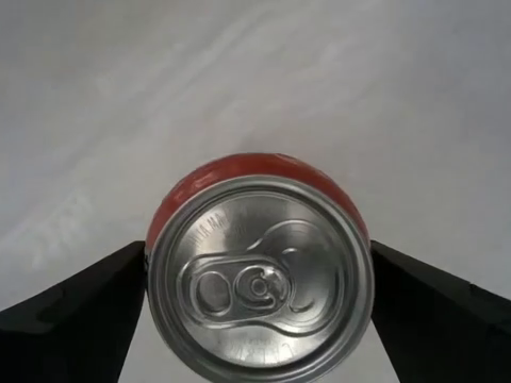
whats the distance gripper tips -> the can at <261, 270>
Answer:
1.9 cm
